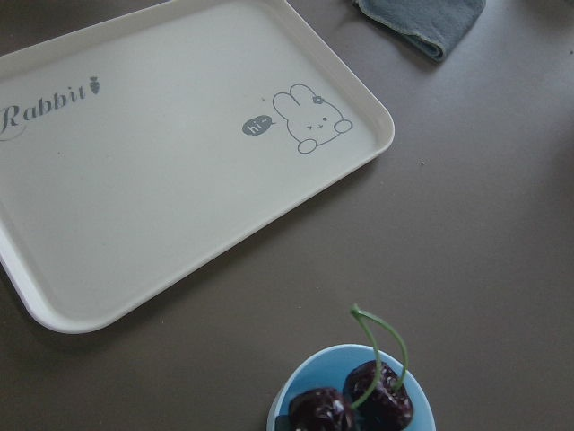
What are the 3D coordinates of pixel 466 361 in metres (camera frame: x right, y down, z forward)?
(0.128, 0.102, 0.297)

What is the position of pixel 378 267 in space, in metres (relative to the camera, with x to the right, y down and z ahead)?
(0.069, 0.037, 0.315)

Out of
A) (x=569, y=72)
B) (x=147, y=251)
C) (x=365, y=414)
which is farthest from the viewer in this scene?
(x=569, y=72)

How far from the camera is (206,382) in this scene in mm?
258

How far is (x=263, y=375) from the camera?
0.266 m

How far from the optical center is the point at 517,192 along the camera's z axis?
372 mm

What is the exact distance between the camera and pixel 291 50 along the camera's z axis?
1.270 feet

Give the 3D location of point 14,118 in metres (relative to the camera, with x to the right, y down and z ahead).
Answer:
(-0.200, -0.073, 0.305)

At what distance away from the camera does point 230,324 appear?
276 mm

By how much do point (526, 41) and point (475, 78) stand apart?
0.343 feet

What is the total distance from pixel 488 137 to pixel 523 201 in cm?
6.9

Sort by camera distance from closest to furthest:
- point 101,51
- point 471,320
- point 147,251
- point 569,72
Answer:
1. point 147,251
2. point 471,320
3. point 101,51
4. point 569,72

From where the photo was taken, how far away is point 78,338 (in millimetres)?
254

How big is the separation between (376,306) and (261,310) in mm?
84

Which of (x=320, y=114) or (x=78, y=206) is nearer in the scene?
(x=78, y=206)

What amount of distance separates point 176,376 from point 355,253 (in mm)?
151

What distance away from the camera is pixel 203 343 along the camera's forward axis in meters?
0.267

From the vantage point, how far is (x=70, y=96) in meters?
0.321

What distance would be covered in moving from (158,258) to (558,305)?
1.020ft

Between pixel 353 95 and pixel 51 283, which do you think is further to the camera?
pixel 353 95

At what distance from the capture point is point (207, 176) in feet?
1.039

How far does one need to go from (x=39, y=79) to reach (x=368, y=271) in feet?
0.957

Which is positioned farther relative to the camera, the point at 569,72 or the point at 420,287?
the point at 569,72
